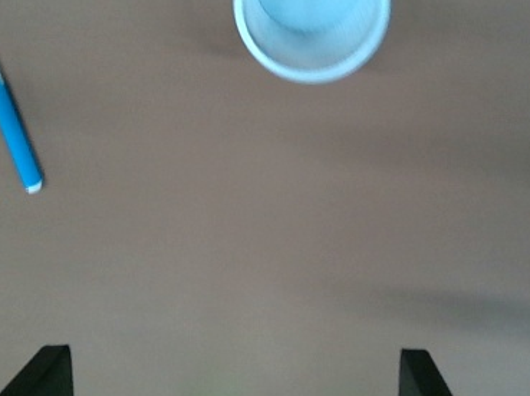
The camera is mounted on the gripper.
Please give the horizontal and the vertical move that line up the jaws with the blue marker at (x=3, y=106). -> Left: 8.4 inches, up: 2.7 inches
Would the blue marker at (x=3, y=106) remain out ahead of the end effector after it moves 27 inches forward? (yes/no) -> No
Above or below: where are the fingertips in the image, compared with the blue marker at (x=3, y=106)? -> Below
